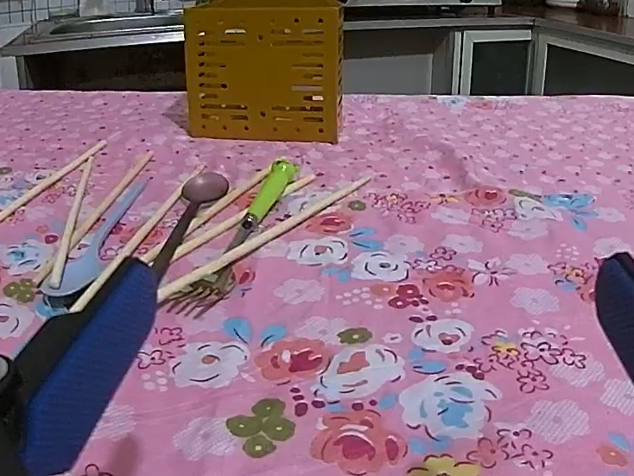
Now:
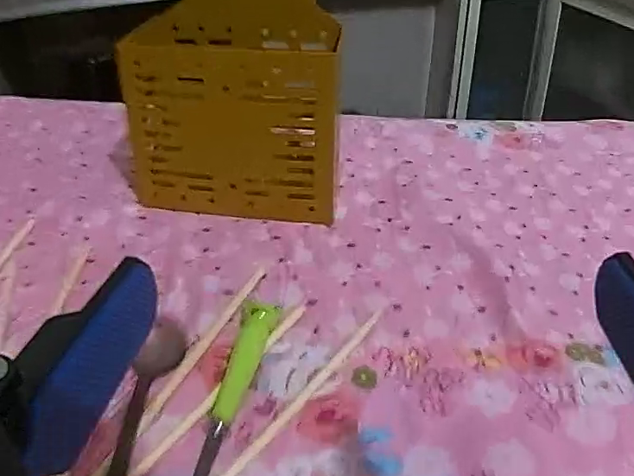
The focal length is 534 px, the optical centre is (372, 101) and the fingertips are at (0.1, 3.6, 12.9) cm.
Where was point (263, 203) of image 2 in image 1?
[284, 127]
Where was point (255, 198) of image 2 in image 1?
[279, 122]
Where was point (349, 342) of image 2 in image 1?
[347, 189]
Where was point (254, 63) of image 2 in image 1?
[280, 17]
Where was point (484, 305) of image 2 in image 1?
[448, 175]
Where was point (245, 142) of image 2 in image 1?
[273, 78]
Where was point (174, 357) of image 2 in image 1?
[218, 193]
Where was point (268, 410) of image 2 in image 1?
[286, 218]
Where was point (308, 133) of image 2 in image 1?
[319, 70]
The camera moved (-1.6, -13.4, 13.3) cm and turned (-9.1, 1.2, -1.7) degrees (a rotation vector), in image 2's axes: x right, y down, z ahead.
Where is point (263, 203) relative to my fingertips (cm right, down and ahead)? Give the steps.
Match in image 1: (284, 127)
Lens distortion: small
Without the rotation = (284, 127) rotated by (9.1, -1.2, 1.7) degrees = (272, 39)
Parallax in y = 39 - 203 = -164 px
Pixels from centre = 39 - 101 = -62 px
Depth = (focal length × move down - pixels from centre × move ahead) / parallax = (534 × (-13.4) - (-62) × 13.3) / (-164) = (-7155.6 - (-824.6)) / (-164) = -6331 / (-164) = 38.6 cm
Right of the camera ≈ -8.2 cm
Down from the camera ≈ 7.6 cm
Offset = (right, down, depth) - fingertips = (-8.2, 7.6, 38.6) - (0.1, 3.6, 12.9) = (-8.3, 4.0, 25.7) cm
Between the fingers? no
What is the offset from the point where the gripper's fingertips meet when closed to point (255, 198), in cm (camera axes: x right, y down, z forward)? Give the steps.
Match in image 1: (279, 122)
Lens distortion: small
Without the rotation = (279, 122) rotated by (9.1, -1.2, 1.7) degrees = (267, 34)
Parallax in y = 34 - 198 = -164 px
Pixels from centre = 34 - 101 = -67 px
Depth = (focal length × move down - pixels from centre × move ahead) / parallax = (534 × (-13.4) - (-67) × 13.3) / (-164) = (-7155.6 - (-891.1)) / (-164) = -6264.5 / (-164) = 38.2 cm
Right of the camera ≈ -8.7 cm
Down from the camera ≈ 7.1 cm
Offset = (right, down, depth) - fingertips = (-8.7, 7.1, 38.2) - (0.1, 3.6, 12.9) = (-8.8, 3.5, 25.3) cm
Between the fingers? no
